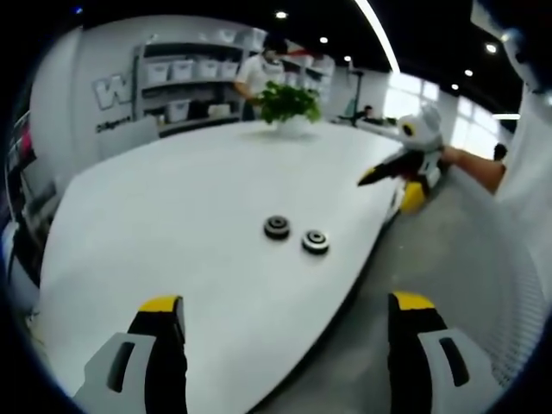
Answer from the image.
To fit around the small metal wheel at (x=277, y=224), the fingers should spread 3.9 cm.
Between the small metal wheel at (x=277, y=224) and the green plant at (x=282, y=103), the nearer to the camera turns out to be the small metal wheel.
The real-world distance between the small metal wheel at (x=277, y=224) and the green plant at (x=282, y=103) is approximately 72.8 cm.
